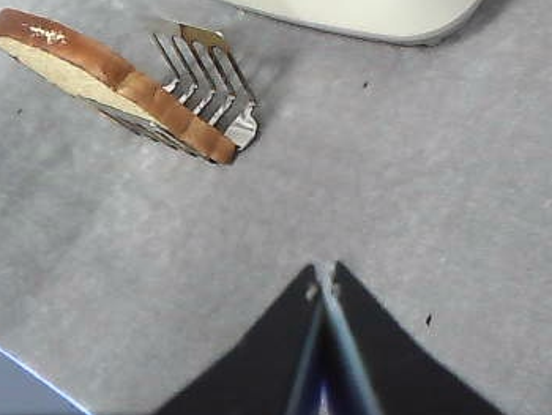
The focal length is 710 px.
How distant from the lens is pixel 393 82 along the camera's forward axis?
449 mm

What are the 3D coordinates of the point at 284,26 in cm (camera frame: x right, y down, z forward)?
(0.6, -13.3, 51.4)

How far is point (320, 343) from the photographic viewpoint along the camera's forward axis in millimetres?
109

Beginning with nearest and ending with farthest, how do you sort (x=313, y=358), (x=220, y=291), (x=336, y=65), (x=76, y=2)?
1. (x=313, y=358)
2. (x=220, y=291)
3. (x=336, y=65)
4. (x=76, y=2)

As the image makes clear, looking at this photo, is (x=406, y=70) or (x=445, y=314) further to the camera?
(x=406, y=70)

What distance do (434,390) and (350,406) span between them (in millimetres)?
15

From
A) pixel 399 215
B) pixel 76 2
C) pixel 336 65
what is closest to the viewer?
pixel 399 215

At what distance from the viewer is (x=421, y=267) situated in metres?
0.384

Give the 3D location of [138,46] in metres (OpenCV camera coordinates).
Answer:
(-0.111, -0.130, 0.572)

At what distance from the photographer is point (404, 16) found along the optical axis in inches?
16.37

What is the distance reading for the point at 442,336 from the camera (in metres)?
0.363

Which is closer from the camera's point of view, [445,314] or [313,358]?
[313,358]

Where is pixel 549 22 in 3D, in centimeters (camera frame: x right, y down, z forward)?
(16.8, -11.3, 42.0)

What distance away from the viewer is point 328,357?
114 mm

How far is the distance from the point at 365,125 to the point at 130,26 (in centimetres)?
24.9

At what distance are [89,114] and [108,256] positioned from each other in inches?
5.19

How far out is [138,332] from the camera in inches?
17.47

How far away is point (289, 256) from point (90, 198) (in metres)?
0.168

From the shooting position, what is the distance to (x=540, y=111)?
1.299 ft

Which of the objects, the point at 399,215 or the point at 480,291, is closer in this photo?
the point at 480,291

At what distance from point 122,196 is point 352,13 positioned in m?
0.202

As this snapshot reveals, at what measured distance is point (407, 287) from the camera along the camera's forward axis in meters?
0.383

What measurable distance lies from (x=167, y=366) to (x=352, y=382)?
1.122 ft
